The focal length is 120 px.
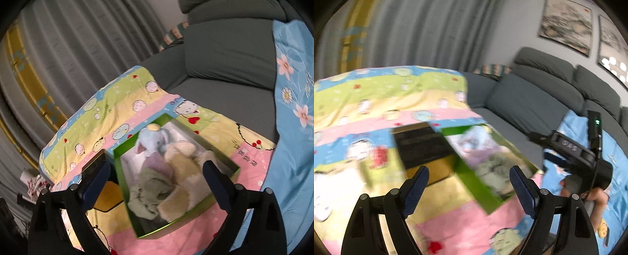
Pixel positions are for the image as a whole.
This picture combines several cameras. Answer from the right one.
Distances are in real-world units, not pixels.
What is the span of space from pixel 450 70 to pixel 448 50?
477mm

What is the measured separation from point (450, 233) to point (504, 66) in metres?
1.246

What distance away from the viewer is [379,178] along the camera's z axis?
23.0 centimetres

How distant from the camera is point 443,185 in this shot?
0.937ft

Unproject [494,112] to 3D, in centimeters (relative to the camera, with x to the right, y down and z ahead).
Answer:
(18.3, -16.5, 87.7)

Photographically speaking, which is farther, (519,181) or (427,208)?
(427,208)

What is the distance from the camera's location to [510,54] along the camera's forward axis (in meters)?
1.090

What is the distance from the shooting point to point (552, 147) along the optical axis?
0.476 ft

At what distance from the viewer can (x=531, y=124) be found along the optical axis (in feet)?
2.274

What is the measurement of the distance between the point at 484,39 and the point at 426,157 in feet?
4.828

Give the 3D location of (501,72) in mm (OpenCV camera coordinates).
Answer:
(288, -569, 986)

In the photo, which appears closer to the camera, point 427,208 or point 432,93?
point 427,208

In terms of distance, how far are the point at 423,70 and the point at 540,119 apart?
76.7cm

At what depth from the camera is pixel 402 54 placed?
69.9cm

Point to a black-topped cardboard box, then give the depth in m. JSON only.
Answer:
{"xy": [424, 145], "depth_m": 0.256}

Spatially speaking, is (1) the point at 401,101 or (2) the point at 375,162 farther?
(1) the point at 401,101

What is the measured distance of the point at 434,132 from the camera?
1.005 feet

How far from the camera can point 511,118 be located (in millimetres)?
775
